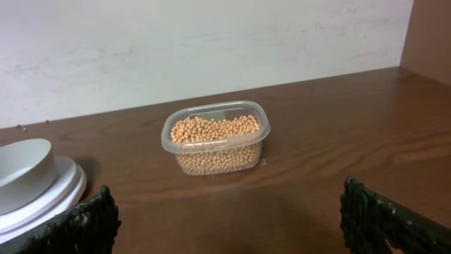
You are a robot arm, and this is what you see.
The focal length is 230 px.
* **the bowl @ x=27, y=159 L/R of the jaws:** left
* **tool tip to the white scale @ x=60, y=197:** 315 mm
* **the bowl @ x=27, y=159 depth along approach from fingertips:** 226 mm
